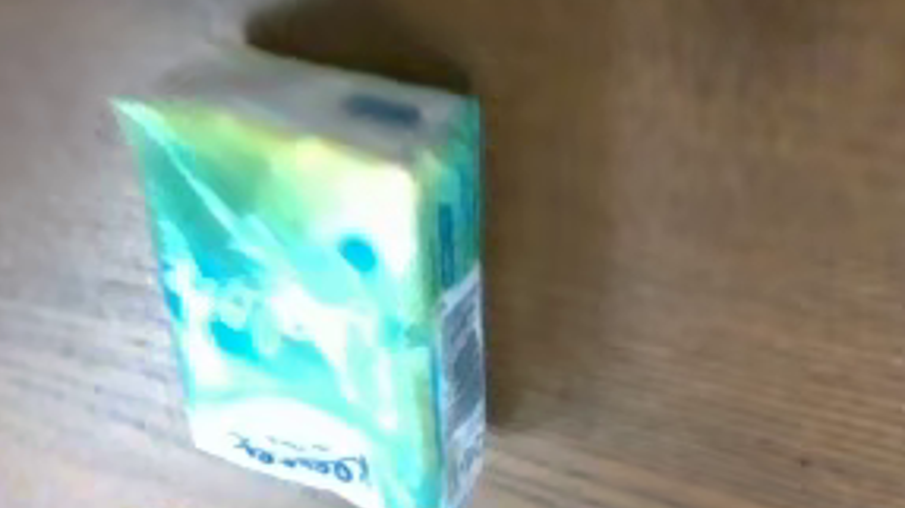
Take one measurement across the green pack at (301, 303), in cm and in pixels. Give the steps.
Physical size ≈ 7.1 cm
Endpoints: (296, 63), (306, 485)
Size in pixels = √((306 − 296)² + (485 − 63)²) = 422 px
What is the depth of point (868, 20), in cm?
12.9
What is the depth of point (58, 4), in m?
0.19
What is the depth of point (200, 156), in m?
0.15
